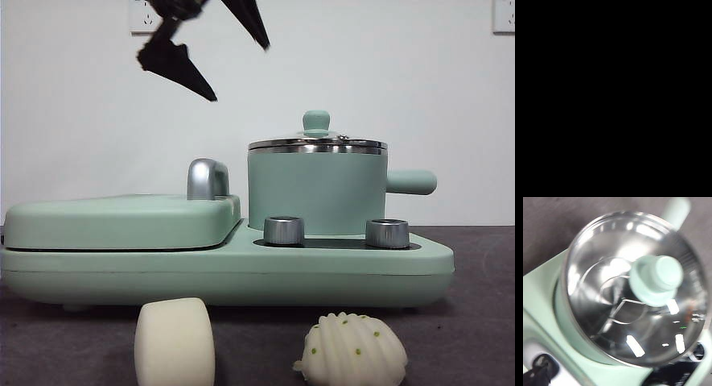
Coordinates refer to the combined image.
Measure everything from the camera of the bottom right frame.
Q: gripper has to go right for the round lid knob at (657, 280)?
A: Yes.
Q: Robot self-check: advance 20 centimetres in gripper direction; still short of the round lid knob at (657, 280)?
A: No.
